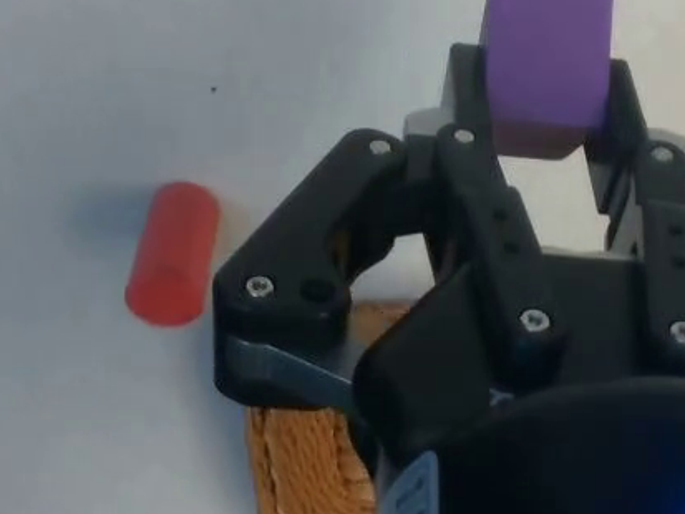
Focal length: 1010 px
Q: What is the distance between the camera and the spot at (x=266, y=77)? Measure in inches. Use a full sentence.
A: From where the picture was taken, the spot at (x=266, y=77) is about 15 in away.
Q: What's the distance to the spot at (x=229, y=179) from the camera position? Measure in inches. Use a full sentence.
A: The spot at (x=229, y=179) appears at a camera distance of 16 in.
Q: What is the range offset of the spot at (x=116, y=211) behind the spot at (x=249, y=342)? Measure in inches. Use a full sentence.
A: The depth offset of the spot at (x=116, y=211) relative to the spot at (x=249, y=342) is 11 in.
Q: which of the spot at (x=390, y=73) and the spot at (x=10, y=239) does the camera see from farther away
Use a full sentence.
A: Of the spot at (x=390, y=73) and the spot at (x=10, y=239), the one sitting further away is the spot at (x=10, y=239).
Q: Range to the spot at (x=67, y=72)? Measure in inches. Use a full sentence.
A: The spot at (x=67, y=72) lies at roughly 15 in from the camera.
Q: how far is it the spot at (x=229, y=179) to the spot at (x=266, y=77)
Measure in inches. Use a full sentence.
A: Going straight from the spot at (x=229, y=179) to the spot at (x=266, y=77) covers 2 in.
